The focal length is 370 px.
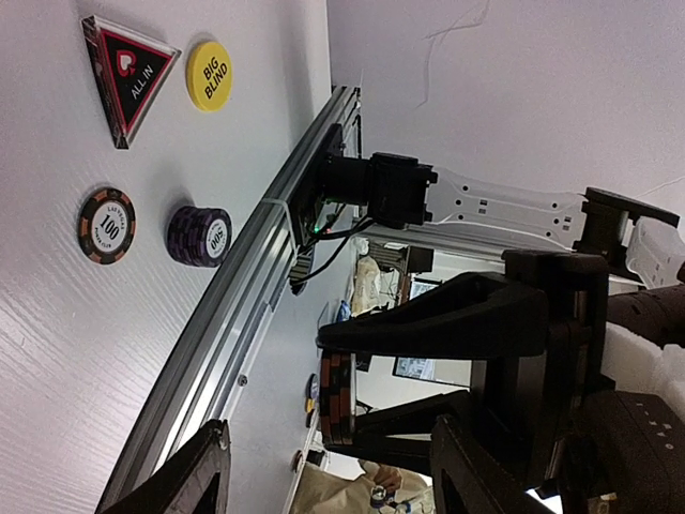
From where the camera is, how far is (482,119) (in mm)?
537

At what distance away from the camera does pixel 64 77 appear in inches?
4.67

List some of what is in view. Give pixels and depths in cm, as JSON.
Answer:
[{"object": "yellow button", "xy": [209, 75], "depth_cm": 21.9}]

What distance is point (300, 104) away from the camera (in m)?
0.408

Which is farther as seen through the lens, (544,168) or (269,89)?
(544,168)

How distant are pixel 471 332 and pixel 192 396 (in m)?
0.224

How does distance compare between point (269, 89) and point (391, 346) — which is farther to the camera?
point (269, 89)

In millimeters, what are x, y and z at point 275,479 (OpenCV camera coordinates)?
(-91, 368, 506)

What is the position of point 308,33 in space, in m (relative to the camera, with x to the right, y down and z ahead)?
(-0.028, -0.263, 0.387)

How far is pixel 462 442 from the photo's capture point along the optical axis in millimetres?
75

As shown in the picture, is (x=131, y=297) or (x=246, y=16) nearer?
(x=131, y=297)

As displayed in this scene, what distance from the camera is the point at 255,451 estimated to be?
0.407 metres

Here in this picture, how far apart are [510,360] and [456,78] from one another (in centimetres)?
48.9

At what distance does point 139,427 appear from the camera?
0.203 metres

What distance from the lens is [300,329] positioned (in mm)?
529

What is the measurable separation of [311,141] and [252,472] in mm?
430

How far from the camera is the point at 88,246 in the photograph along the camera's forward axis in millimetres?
152

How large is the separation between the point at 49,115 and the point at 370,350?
16.3 centimetres
